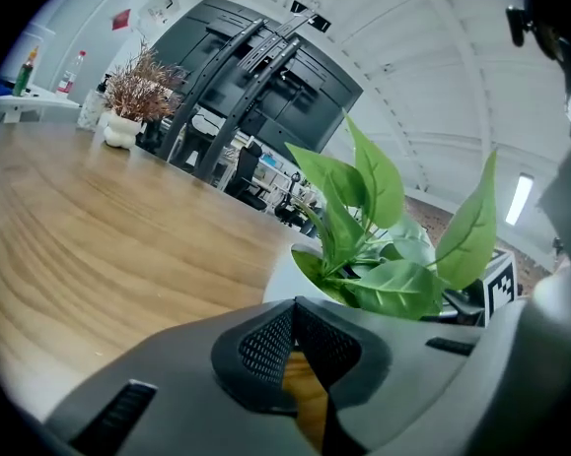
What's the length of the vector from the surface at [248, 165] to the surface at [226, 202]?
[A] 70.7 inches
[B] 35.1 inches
A
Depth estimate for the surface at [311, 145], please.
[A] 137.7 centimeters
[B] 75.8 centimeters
B
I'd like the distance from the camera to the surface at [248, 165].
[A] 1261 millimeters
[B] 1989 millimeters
B
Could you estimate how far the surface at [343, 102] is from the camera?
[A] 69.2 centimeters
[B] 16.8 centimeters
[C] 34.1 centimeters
A
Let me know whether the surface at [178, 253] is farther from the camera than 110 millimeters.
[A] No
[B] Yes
B
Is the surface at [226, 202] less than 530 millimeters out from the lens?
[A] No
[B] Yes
B
